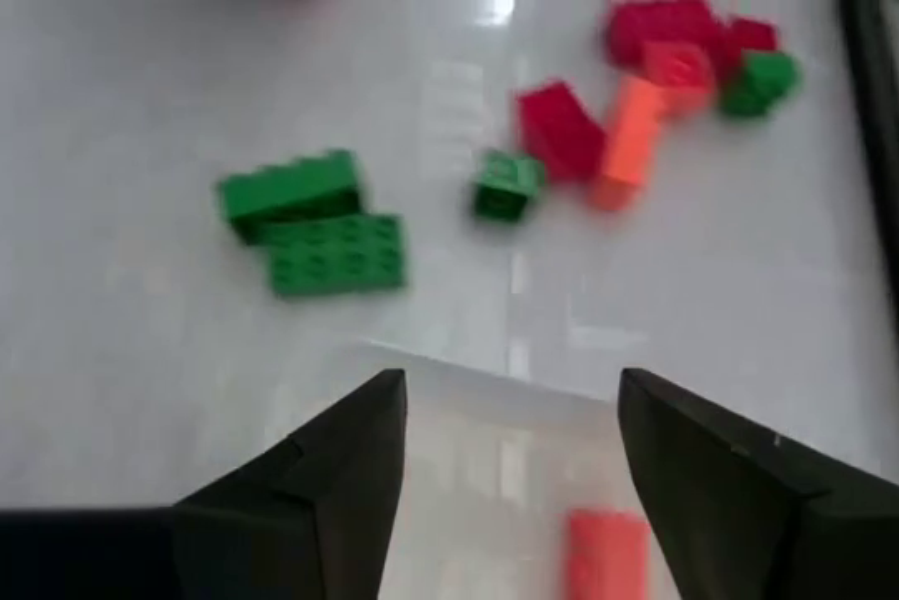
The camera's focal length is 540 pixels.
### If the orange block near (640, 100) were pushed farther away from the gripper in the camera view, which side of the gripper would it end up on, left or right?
Right

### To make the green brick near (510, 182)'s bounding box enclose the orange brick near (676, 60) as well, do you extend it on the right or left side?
Right

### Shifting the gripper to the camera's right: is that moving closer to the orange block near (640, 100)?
Yes

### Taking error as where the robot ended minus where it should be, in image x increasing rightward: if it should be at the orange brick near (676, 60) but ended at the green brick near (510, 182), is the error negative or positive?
Negative

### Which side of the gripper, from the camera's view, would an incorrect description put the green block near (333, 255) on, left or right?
Right

